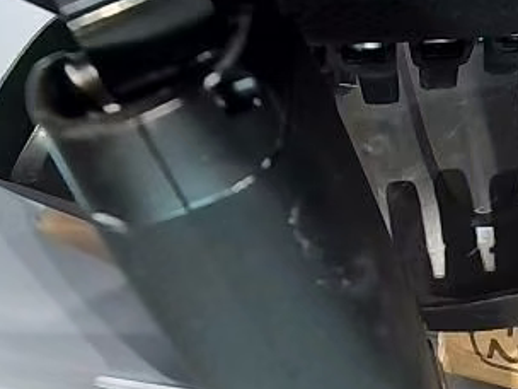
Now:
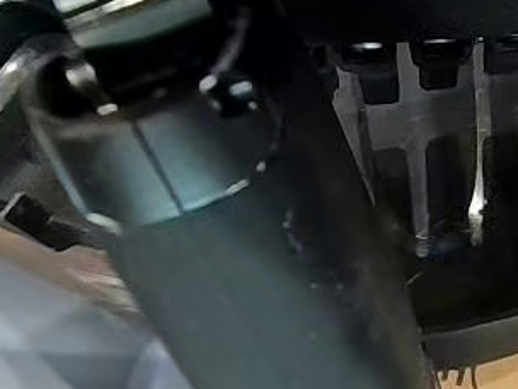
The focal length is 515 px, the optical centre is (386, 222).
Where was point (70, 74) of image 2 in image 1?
on the gripper
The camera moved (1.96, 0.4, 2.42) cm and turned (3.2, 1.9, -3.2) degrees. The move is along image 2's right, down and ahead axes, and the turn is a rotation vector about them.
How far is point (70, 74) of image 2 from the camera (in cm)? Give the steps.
In image 1: it moves with the camera, so can't triangulate
Depth by eye ≈ 5.5 cm
